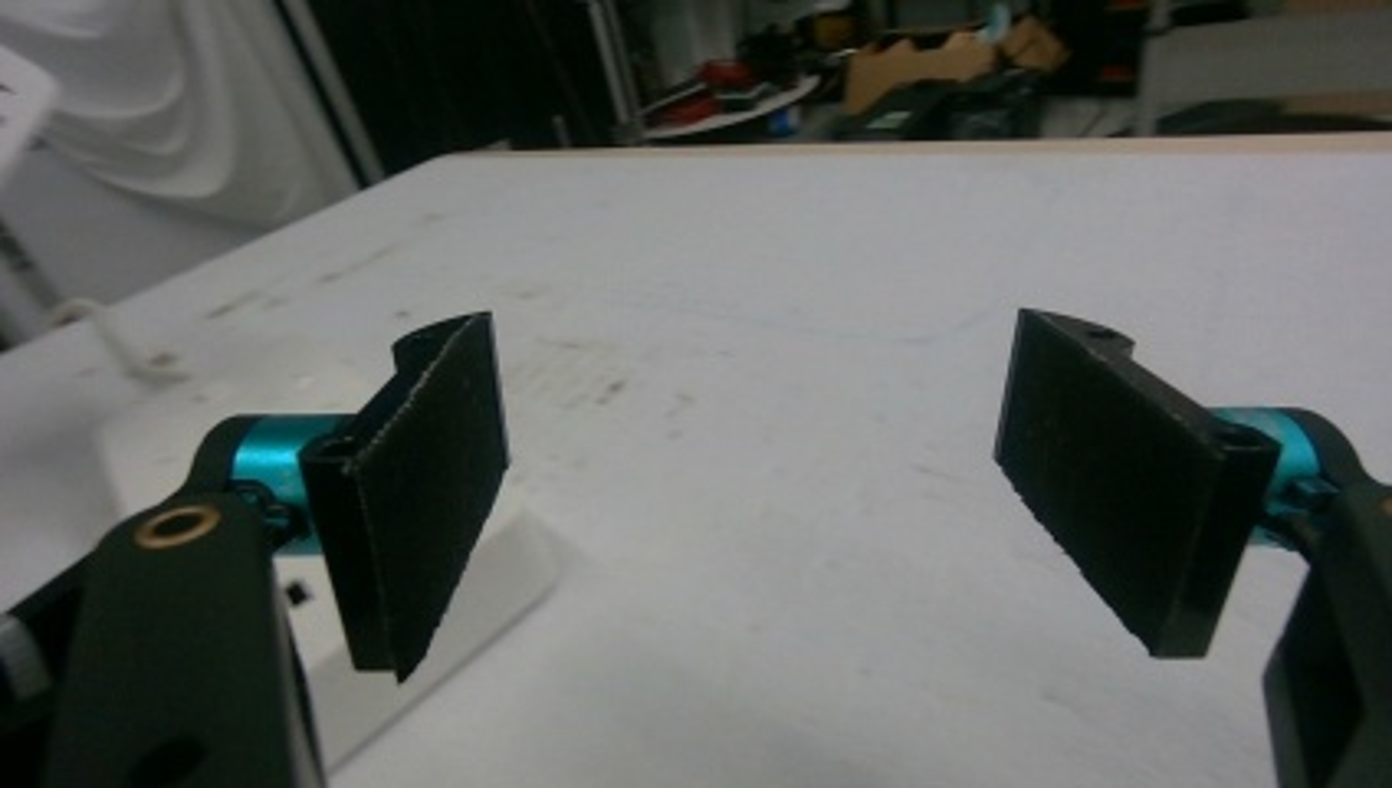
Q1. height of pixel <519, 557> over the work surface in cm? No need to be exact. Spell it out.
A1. Two centimetres

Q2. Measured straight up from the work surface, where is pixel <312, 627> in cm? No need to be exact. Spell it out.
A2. Three centimetres

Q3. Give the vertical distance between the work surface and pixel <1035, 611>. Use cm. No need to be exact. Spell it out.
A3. Zero centimetres

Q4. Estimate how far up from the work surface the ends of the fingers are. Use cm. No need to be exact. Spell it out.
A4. Eight centimetres

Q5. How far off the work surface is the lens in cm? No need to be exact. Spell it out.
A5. Fifteen centimetres

